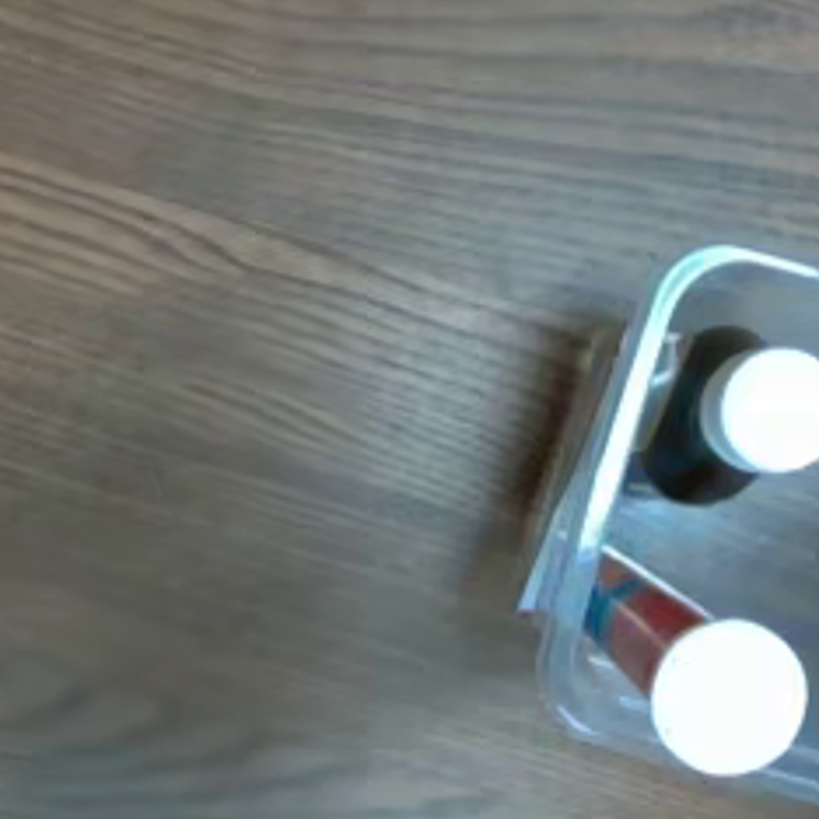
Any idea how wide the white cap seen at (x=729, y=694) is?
It's about 34 millimeters across.
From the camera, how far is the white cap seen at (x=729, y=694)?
247 millimeters, roughly.
